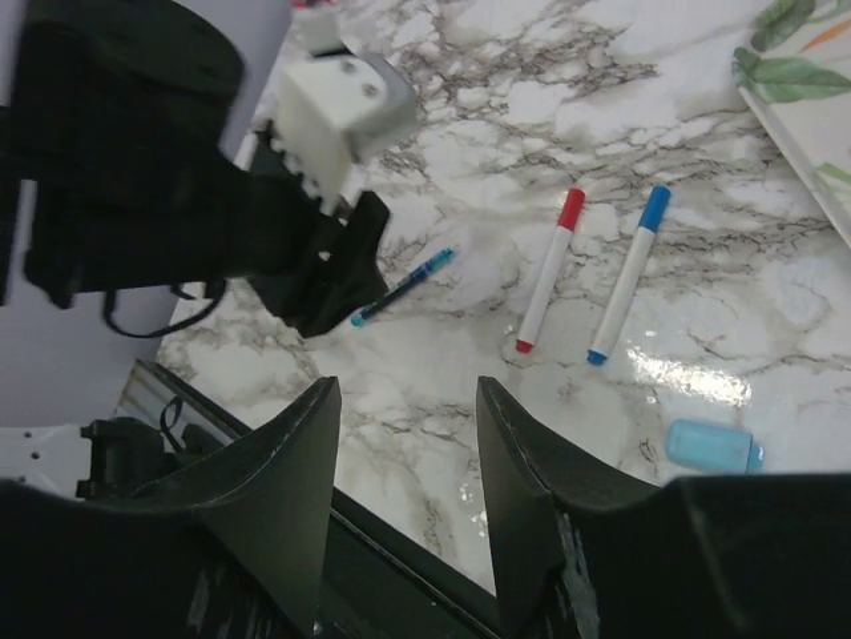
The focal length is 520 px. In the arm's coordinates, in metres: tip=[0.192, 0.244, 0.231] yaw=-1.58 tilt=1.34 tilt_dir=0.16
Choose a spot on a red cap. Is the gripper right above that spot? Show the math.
Red cap: pixel (575, 200)
Going straight down, the gripper lands at: (636, 470)
Gap right in the image ≈ -0.007 m
Gap up in the image ≈ 0.186 m
Image right, in the arm's axes = (cos(yaw), sin(yaw)) = (cos(-1.58), sin(-1.58)) = (-0.009, -1.000)
Image up, in the arm's axes = (-sin(yaw), cos(yaw)) = (1.000, -0.009)
Move = gap right × image right + gap up × image up = -0.007 × (-0.009, -1.000) + 0.186 × (1.000, -0.009) = (0.186, 0.005) m
Target = tip + move = (0.192, 0.244) + (0.186, 0.005) = (0.378, 0.249) m
Length of the move = √(0.186² + 0.005²) = 0.186 m
Lined up (within 0.02 m)? 0.186 ≥ 0.02, so no
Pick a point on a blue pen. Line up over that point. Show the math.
Blue pen: pixel (420, 273)
Going straight down, the gripper lands at: (636, 470)
Gap right in the image ≈ -0.146 m
Gap up in the image ≈ 0.175 m
Image right, in the arm's axes = (cos(yaw), sin(yaw)) = (cos(-1.58), sin(-1.58)) = (-0.009, -1.000)
Image up, in the arm's axes = (-sin(yaw), cos(yaw)) = (1.000, -0.009)
Move = gap right × image right + gap up × image up = -0.146 × (-0.009, -1.000) + 0.175 × (1.000, -0.009) = (0.176, 0.144) m
Target = tip + move = (0.192, 0.244) + (0.176, 0.144) = (0.368, 0.388) m
Length of the move = √(0.176² + 0.144²) = 0.227 m
Lined up before the move (within 0.02 m)? 0.227 ≥ 0.02, so no
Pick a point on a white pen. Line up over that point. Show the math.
White pen: pixel (607, 336)
Going straight down, the gripper lands at: (636, 470)
Gap right in the image ≈ -0.001 m
Gap up in the image ≈ 0.082 m
Image right, in the arm's axes = (cos(yaw), sin(yaw)) = (cos(-1.58), sin(-1.58)) = (-0.009, -1.000)
Image up, in the arm's axes = (-sin(yaw), cos(yaw)) = (1.000, -0.009)
Move = gap right × image right + gap up × image up = -0.001 × (-0.009, -1.000) + 0.082 × (1.000, -0.009) = (0.082, 0.000) m
Target = tip + move = (0.192, 0.244) + (0.082, 0.000) = (0.274, 0.244) m
Length of the move = √(0.082² + 0.000²) = 0.082 m
Lined up before the move (within 0.02 m)? 0.082 ≥ 0.02, so no
